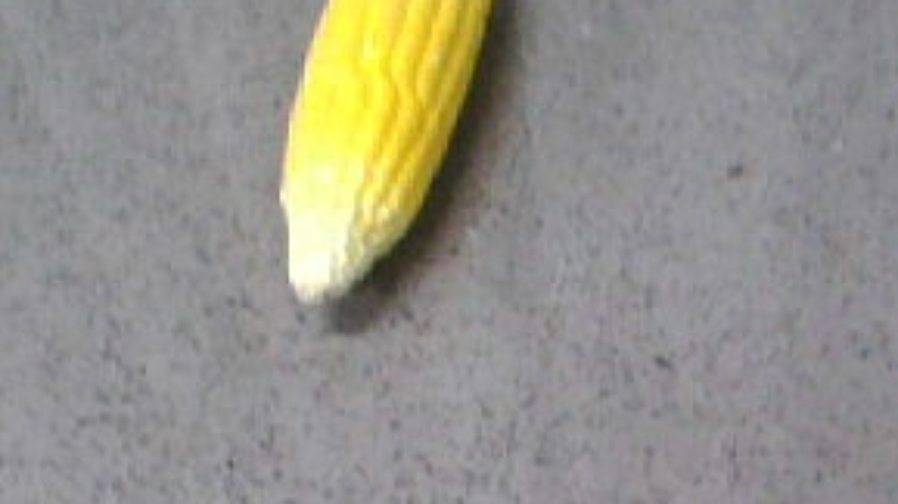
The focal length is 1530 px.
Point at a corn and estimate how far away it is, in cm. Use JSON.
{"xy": [389, 60], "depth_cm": 45.3}
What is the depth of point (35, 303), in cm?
44.0
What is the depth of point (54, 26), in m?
0.55
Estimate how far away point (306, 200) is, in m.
0.42
